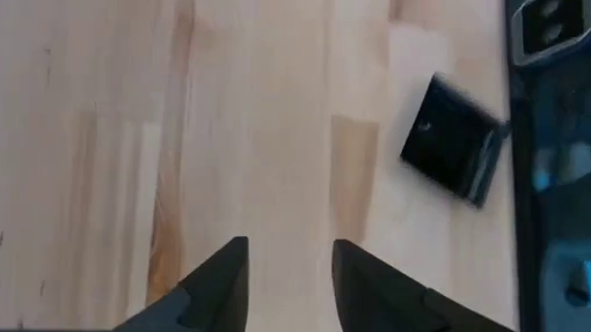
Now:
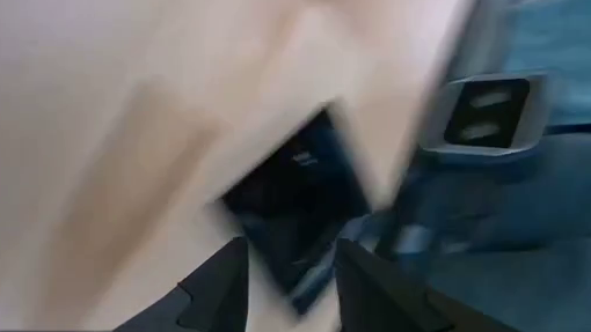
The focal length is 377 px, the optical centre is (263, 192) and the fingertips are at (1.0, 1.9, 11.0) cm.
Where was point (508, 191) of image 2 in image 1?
out of view
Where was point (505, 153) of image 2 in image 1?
[581, 38]
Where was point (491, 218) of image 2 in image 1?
out of view
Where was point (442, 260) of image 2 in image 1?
[565, 136]
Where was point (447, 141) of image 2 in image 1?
[532, 53]
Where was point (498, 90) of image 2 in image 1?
out of view
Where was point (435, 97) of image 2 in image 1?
[507, 33]
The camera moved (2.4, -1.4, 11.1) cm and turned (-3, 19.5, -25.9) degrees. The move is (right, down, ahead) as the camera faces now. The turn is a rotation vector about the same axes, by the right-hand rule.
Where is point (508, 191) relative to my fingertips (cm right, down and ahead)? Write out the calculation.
In image 1: out of view, so can't triangulate
Depth by eye ≈ 17.8 cm
Right of the camera = (x − centre x) × depth / focal length = (508 − 263) × 17.8 / 377 = 11.6 cm
Down from the camera = (y − centre y) × depth / focal length = (191 − 192) × 17.8 / 377 = 0.0 cm
From the fingertips = (right, down, depth) − fingertips = (11.6, 0.0, 17.8) − (1.0, 1.9, 11.0) = (10.6, -1.9, 6.8) cm
If I closed now, would that point be between the fingertips? no
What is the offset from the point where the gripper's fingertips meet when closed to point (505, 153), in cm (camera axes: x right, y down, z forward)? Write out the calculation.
In image 1: (581, 38)
Lens distortion: small
With the camera's turn undone = (581, 38) rotated by (3, -19.5, 25.9) degrees = (440, 150)
Parallax in x = 440 − 505 = -65 px
Pixels from centre = 440 − 263 = 177 px
Depth = (focal length × move right − pixels from centre × move ahead) / parallax = (377 × 2.4 − 177 × 11.1) / (-65) = (904.8 − 1964.7) / (-65) = -1059.9 / (-65) = 16.3 cm
Right of the camera = (x − centre x) × depth / focal length = (505 − 263) × 16.3 / 377 = 10.5 cm
Down from the camera = (y − centre y) × depth / focal length = (153 − 192) × 16.3 / 377 = -1.7 cm
From the fingertips = (right, down, depth) − fingertips = (10.5, -1.7, 16.3) − (1.0, 1.9, 11.0) = (9.5, -3.6, 5.3) cm
If I closed now, would that point be between the fingertips? no
